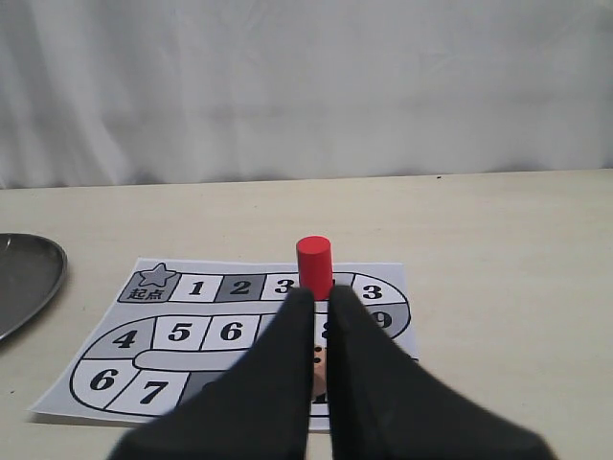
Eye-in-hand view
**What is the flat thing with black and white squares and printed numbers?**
A numbered game mat

**Distance of point <252, 72> from the lens in inches? Number only.**
25.9

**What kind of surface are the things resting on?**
They are on a pale, light-coloured tabletop.

**does point <526, 201> sit closer to the lens than point <45, 323> does
(Y/N)**
N

**How far off is point <526, 201> from the board @ <183, 331> in inches? Number only.**
18.2

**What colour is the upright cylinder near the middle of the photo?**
Red

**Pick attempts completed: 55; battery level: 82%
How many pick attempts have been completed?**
55 pick attempts have been completed.

